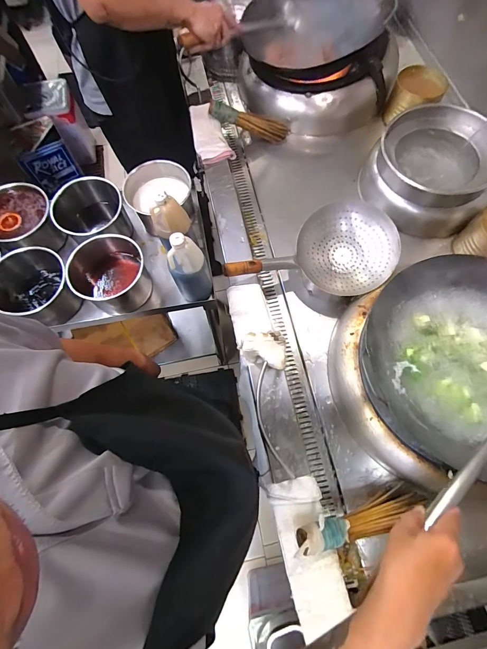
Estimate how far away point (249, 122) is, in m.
1.010
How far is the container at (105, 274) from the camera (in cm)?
77.2
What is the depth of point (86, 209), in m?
0.772
